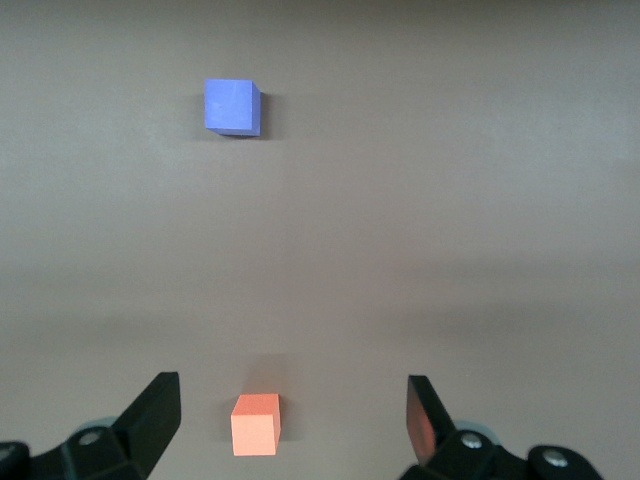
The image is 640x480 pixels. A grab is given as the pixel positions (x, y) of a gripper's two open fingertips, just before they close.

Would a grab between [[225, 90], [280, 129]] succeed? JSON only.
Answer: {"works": false, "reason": "finger_hits_object"}

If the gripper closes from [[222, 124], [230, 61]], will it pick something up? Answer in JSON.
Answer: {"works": false, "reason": "finger_hits_object"}

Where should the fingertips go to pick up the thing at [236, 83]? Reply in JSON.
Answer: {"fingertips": [[224, 77], [244, 140]]}

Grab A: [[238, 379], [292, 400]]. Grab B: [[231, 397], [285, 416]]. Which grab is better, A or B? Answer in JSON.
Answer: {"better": "B", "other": "slips"}

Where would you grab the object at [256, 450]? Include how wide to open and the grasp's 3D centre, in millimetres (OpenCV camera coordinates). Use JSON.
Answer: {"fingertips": [[230, 423], [286, 422]], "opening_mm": 85, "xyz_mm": [-97, 273, 579]}

